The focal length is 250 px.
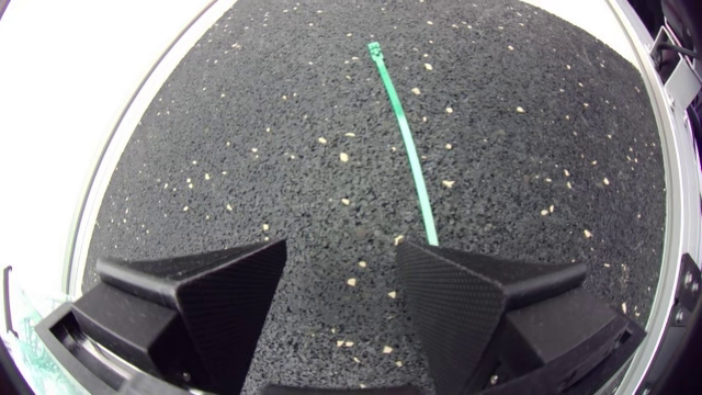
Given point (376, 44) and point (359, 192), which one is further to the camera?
point (376, 44)

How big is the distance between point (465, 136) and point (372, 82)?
74 millimetres

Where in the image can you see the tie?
(408, 142)

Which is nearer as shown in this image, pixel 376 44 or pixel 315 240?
pixel 315 240

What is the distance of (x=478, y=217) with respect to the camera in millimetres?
117

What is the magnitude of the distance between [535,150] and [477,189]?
0.167 ft

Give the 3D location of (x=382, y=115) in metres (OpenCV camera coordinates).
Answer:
(0.026, -0.040, 0.154)

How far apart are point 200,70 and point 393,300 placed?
0.300 metres

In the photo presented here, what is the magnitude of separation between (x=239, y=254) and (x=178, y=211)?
144 mm

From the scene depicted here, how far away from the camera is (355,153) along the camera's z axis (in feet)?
0.490

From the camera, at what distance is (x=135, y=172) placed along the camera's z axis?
215 mm

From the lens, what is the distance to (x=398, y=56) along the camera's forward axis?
16.9 centimetres

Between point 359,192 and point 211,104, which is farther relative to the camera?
point 211,104

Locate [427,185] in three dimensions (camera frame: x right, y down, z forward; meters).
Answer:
(0.047, 0.004, 0.131)

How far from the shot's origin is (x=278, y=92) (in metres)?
0.186

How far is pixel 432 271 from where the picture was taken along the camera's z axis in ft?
0.226

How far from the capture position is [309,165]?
0.155 meters

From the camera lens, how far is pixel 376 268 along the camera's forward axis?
0.123 metres
